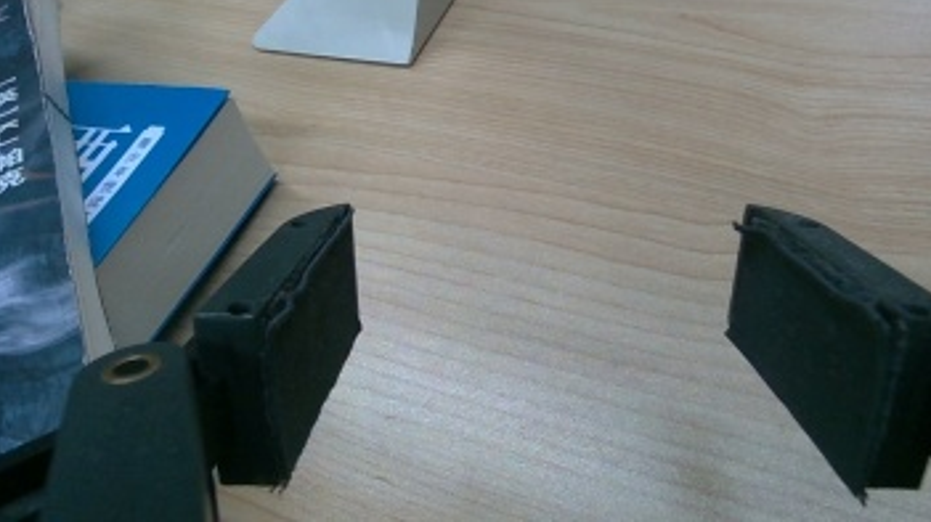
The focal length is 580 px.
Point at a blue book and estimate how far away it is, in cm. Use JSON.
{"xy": [179, 170], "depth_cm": 15.7}
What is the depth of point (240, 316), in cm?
6.4
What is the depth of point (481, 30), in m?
0.240
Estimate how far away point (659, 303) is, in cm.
15.5
